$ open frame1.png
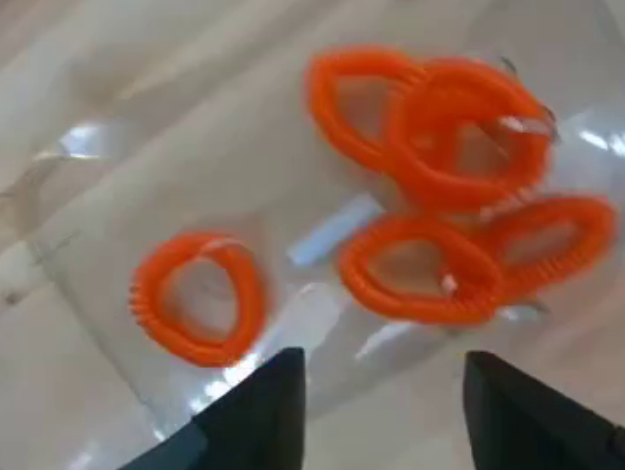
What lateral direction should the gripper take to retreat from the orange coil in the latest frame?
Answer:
right
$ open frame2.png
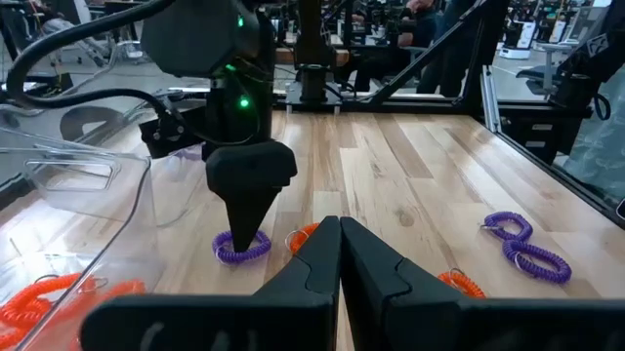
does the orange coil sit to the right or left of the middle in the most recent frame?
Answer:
right
